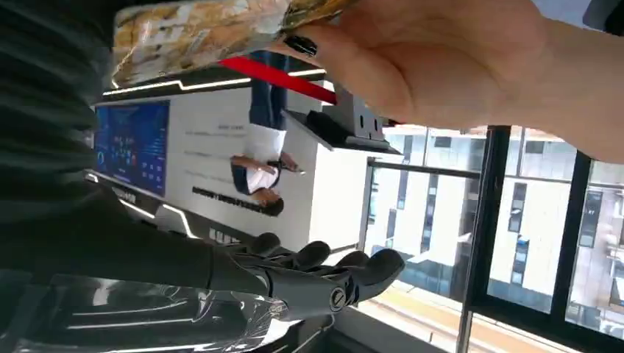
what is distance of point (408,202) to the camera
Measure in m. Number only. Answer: 3.70
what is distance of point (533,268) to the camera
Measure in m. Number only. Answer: 2.85
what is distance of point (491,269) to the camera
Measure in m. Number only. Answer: 3.05
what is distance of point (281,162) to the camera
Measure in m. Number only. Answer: 2.76
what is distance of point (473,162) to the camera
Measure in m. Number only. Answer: 3.27
